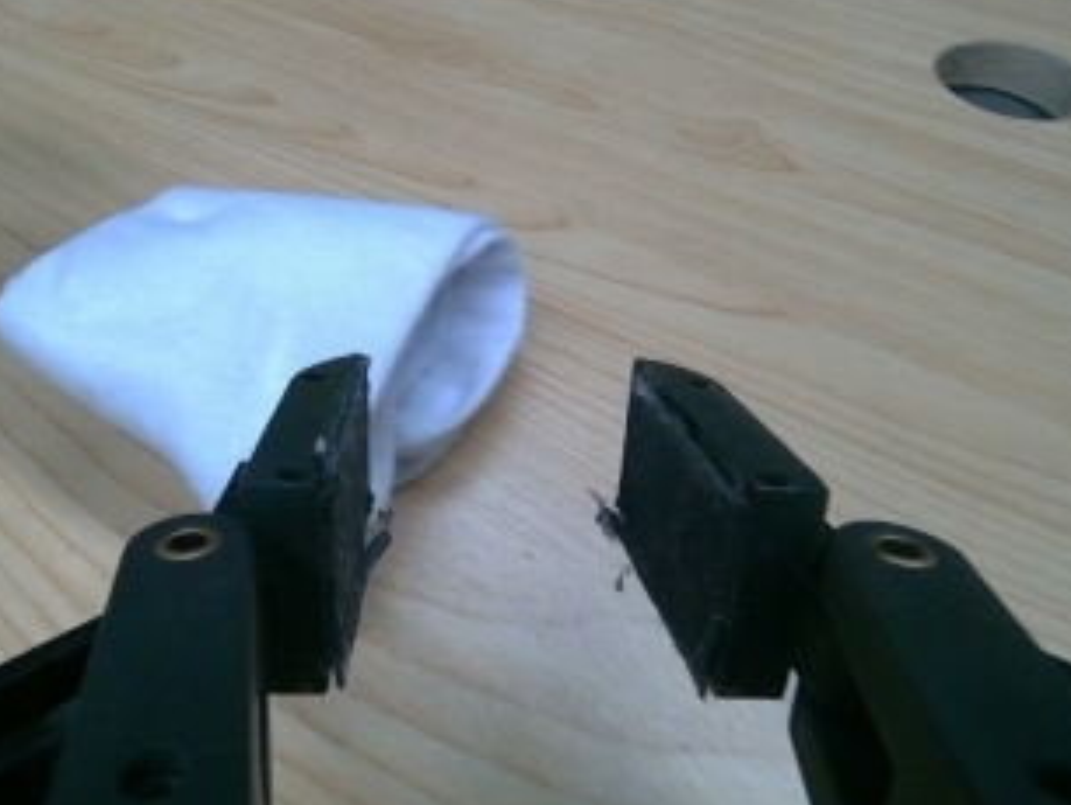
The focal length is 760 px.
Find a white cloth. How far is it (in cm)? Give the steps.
Pixel: (229, 285)
Opposite edges: (4, 342), (512, 352)
Apparent size = sqrt((512 - 4)**2 + (352 - 342)**2) = 508 px
Physical size ~ 10.8 cm
Distance from the camera = focal length * physical size / apparent size = 760 * 10.8 / 508 = 16.2 cm
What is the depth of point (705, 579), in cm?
8.0
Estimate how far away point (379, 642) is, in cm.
15.1
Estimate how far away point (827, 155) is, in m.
0.24
